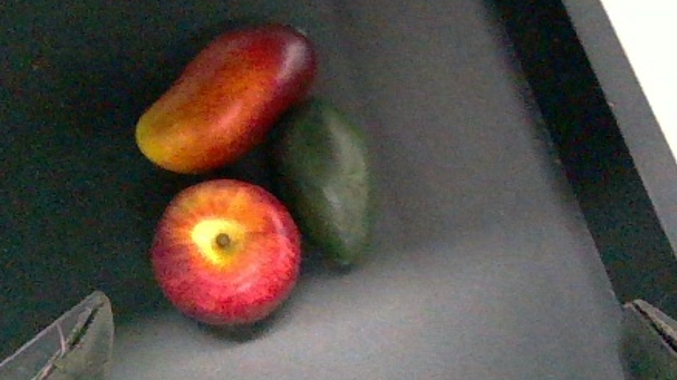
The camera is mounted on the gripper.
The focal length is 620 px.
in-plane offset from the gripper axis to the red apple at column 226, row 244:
4.9 cm to the left, then 9.9 cm down
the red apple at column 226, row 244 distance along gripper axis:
15.8 cm
